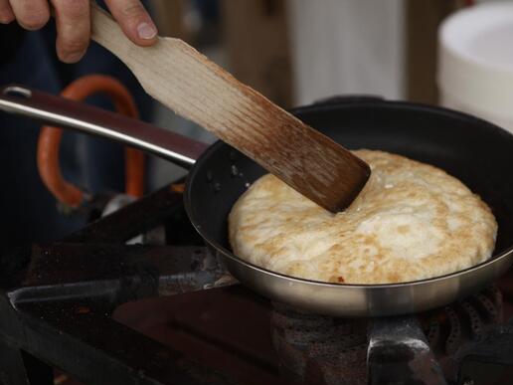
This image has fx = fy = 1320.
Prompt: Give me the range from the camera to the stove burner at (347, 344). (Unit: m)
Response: That's 0.843 m.

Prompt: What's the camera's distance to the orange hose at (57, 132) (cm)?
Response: About 105.1 cm from the camera.

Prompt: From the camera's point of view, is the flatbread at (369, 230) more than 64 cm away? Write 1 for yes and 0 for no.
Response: 1

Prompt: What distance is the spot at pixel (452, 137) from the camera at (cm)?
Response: Around 96.9 cm.

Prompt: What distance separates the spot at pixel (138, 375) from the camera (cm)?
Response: Approximately 77.8 cm.

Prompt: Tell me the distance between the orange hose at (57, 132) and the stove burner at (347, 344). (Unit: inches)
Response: I'd say 13.6 in.

